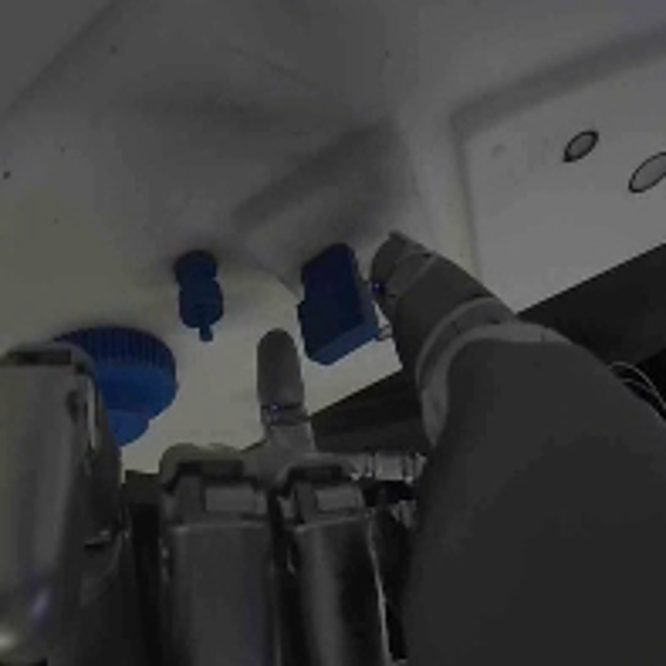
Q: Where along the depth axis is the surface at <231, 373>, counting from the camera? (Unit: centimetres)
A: 21.3 cm
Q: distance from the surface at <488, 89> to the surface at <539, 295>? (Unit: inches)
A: 6.0 in
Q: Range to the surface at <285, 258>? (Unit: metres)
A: 0.144 m
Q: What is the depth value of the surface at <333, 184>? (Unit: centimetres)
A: 12.4 cm
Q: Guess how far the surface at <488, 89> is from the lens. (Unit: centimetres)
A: 11.8 cm
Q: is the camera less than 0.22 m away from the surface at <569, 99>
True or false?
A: True
